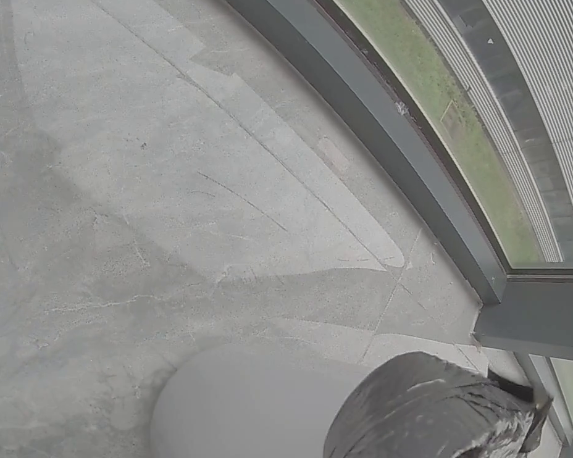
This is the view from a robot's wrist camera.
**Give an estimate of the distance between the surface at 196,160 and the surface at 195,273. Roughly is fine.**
4 in.

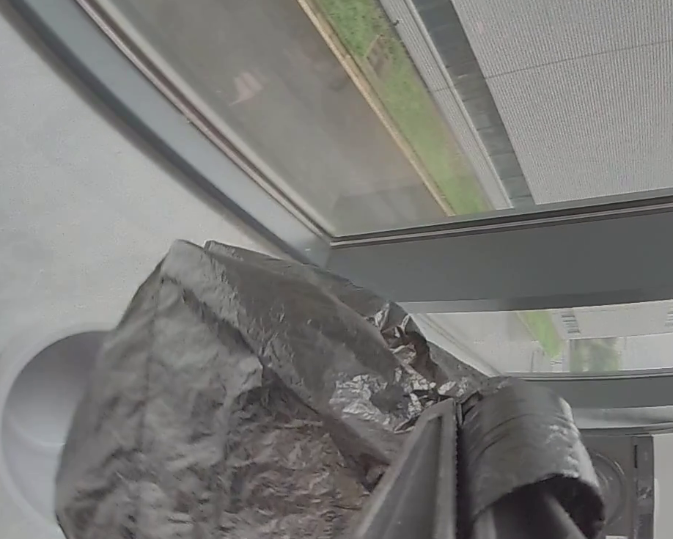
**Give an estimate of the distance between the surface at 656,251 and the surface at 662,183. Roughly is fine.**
4 in.

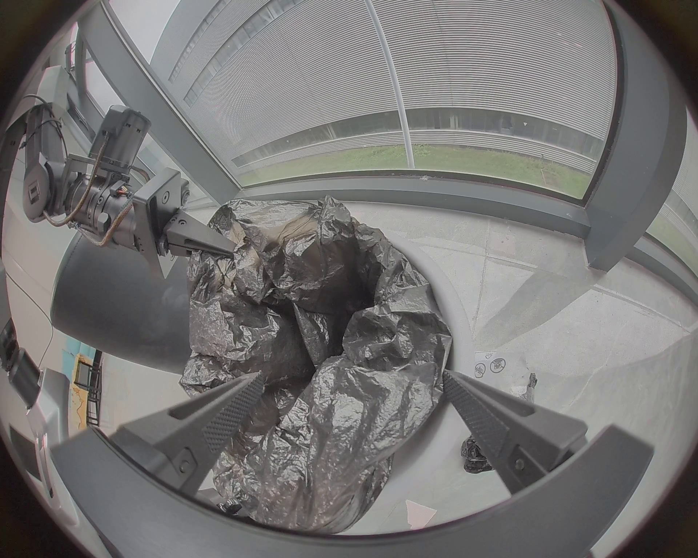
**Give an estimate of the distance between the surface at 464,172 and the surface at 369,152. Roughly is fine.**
10 in.

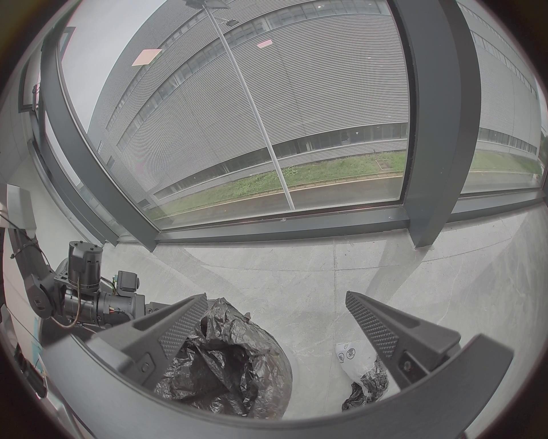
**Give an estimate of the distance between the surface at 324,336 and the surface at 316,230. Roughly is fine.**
12 in.

